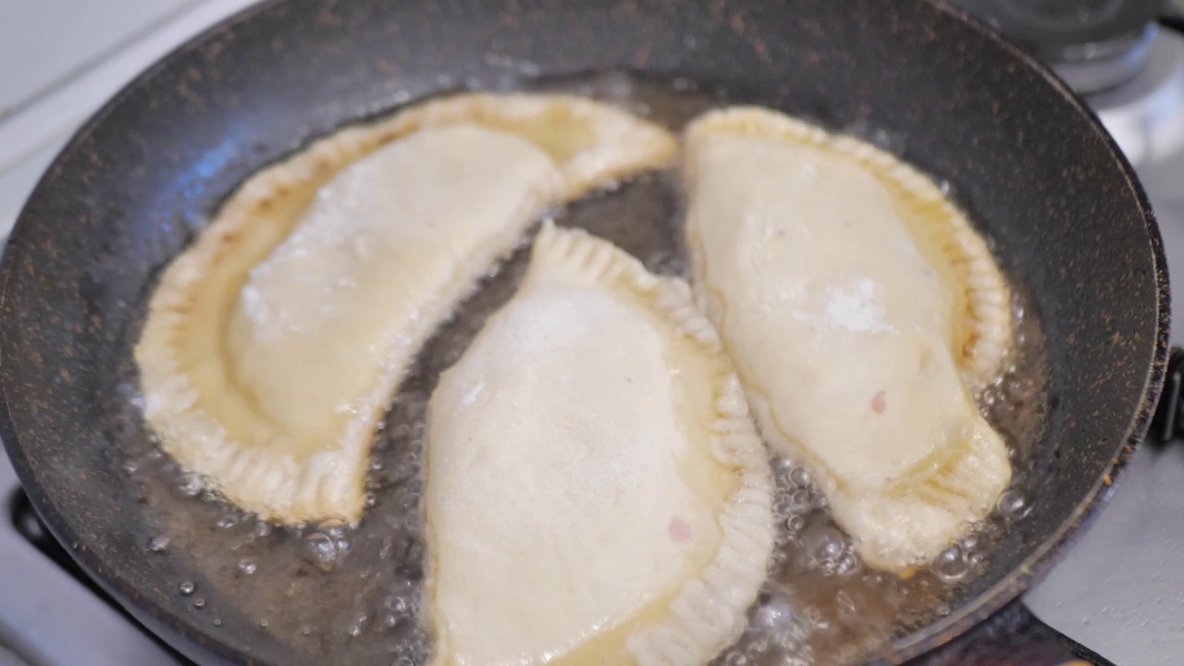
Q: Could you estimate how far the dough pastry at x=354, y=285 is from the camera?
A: about 331 mm
